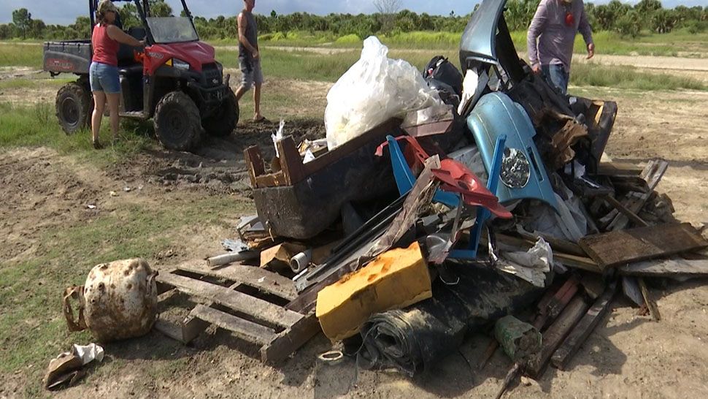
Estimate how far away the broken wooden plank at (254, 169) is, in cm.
391.2
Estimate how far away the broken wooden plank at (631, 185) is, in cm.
438.3
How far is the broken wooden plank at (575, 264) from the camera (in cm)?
339.3
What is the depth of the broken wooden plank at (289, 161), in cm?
342.0
